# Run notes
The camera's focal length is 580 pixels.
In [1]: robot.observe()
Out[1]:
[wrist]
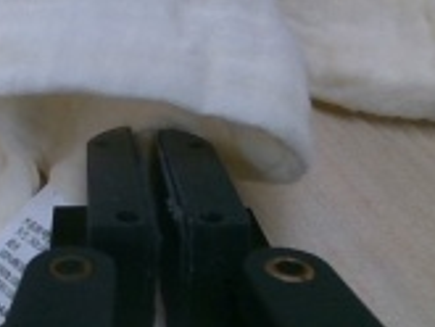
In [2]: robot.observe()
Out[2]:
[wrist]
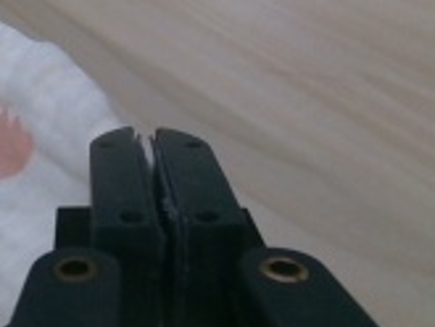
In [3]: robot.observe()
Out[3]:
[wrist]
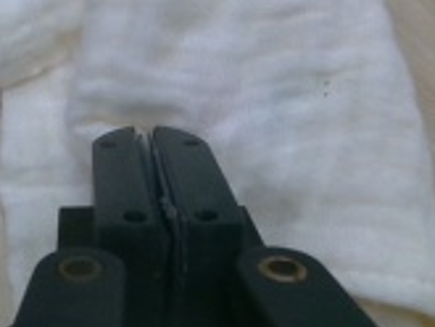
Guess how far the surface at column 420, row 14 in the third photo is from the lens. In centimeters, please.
13.5 centimeters.
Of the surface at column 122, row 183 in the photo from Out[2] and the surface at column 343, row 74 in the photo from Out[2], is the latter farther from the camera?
Yes.
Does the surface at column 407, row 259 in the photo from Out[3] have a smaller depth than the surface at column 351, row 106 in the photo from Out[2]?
Yes.
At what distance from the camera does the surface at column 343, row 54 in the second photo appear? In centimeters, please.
24.1 centimeters.
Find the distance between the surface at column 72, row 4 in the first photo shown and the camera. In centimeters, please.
8.8 centimeters.
